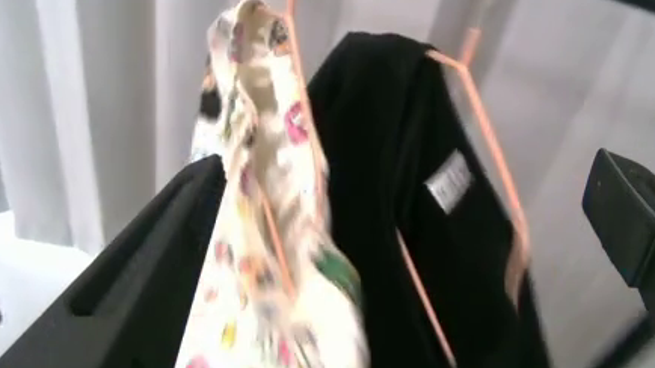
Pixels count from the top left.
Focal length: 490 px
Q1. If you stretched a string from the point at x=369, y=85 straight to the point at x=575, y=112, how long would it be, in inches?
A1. 16.0 in

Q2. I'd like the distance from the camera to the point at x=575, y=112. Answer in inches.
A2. 25.0 in

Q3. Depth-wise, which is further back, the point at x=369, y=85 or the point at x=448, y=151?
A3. the point at x=369, y=85

